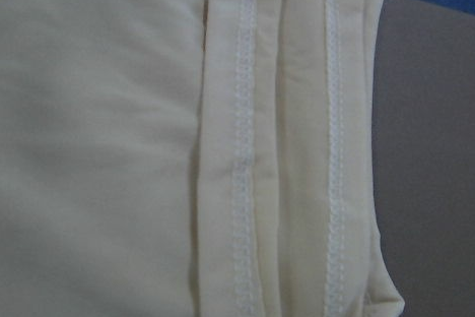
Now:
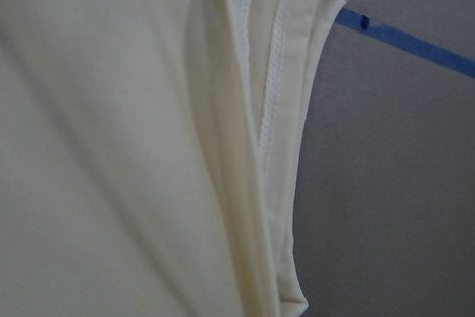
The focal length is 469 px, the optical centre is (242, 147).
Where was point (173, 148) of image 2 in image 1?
[252, 148]
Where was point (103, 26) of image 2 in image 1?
[156, 26]
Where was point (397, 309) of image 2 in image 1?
out of view
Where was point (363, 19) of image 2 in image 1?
out of view
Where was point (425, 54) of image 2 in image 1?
out of view
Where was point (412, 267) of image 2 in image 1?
out of view
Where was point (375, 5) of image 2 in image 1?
out of view
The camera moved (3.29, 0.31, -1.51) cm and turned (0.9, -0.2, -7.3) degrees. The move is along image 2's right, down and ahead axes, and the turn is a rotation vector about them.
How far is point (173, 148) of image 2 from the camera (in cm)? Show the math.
In image 1: (252, 148)
Lens distortion: small
With the camera's turn undone = (252, 148) rotated by (-0.9, 0.2, 7.3) degrees = (253, 157)
Disparity in x = 253 - 173 = 80 px
Pixels from centre = 253 - 242 = 11 px
Depth = (focal length * move right - pixels from centre * move ahead) / disparity = (469 * 3.29 - 11 * (-1.51)) / 80 = (1543.01 - (-16.61)) / 80 = 1559.62 / 80 = 19.5 cm
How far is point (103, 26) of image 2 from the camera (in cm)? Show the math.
In image 1: (156, 26)
Lens distortion: small
With the camera's turn undone = (156, 26) rotated by (-0.9, 0.2, 7.3) degrees = (174, 24)
Disparity in x = 174 - 103 = 71 px
Pixels from centre = 174 - 242 = -68 px
Depth = (focal length * move right - pixels from centre * move ahead) / disparity = (469 * 3.29 - (-68) * (-1.51)) / 71 = (1543.01 - 102.68) / 71 = 1440.33 / 71 = 20.3 cm
